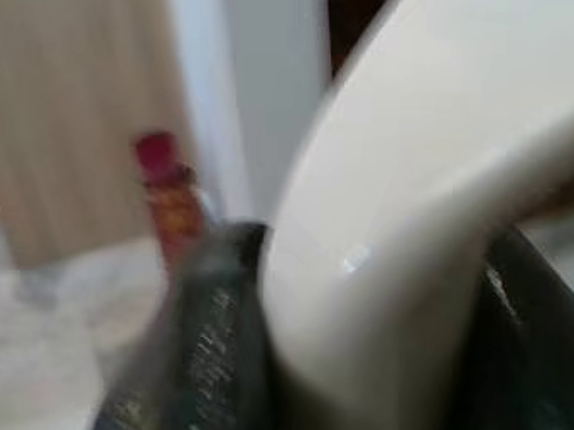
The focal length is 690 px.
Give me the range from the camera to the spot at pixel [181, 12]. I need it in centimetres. Approx. 115.4 centimetres.
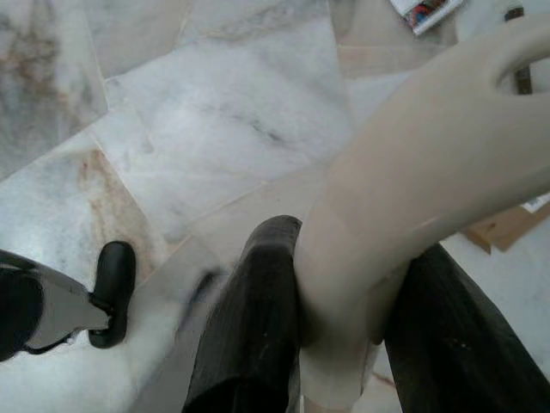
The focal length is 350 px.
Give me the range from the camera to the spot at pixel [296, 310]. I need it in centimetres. Approx. 6.2 centimetres.
